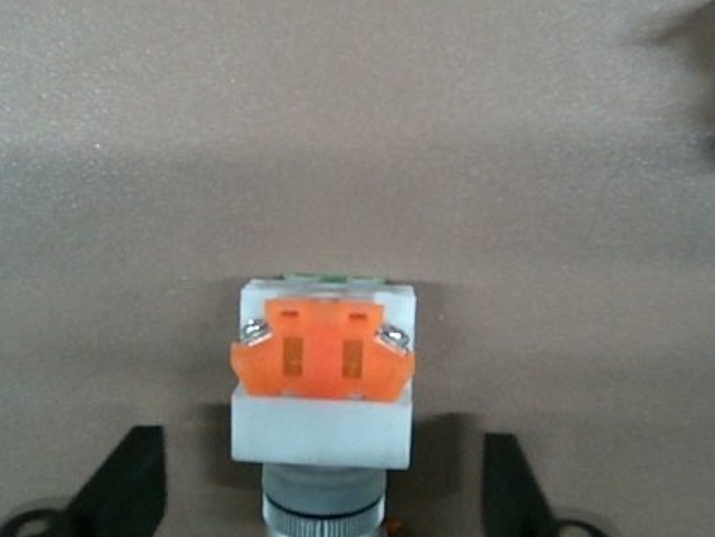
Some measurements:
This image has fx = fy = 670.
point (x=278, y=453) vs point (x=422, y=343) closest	point (x=278, y=453)
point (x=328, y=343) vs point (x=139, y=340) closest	point (x=328, y=343)
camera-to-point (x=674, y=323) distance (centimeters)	15.7
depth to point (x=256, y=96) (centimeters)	15.2
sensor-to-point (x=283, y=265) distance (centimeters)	15.9
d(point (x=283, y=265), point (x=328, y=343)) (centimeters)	3.3
